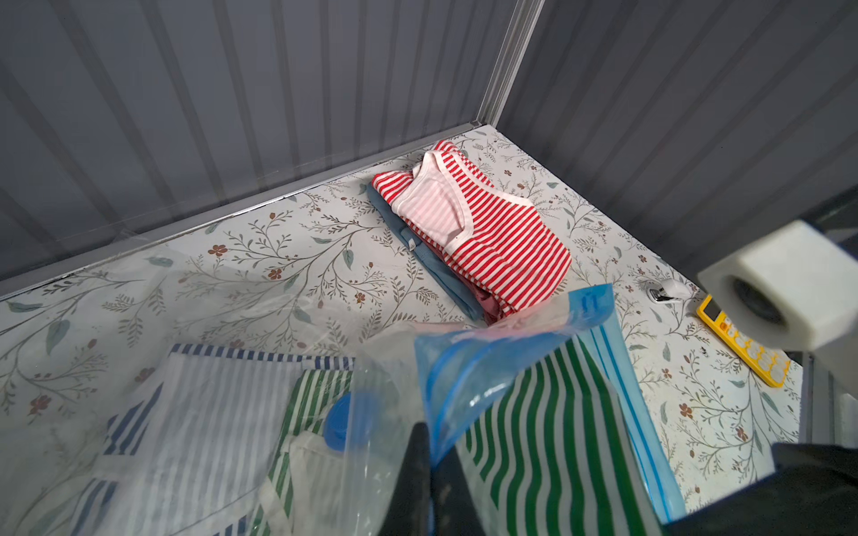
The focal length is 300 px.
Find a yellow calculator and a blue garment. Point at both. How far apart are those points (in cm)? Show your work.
Yellow calculator: at (767, 362), depth ≈ 45.7 cm
Blue garment: at (439, 270), depth ≈ 40.9 cm
Offset across the image ≈ 51.8 cm
Depth offset = 45.7 - 40.9 = 4.8 cm
Distance = √(offset across the image² + depth offset²) = √(51.8² + 4.8²) = 52.0 cm
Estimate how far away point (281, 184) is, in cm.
47.3
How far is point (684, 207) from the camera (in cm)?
54.2
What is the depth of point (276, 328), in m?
0.33
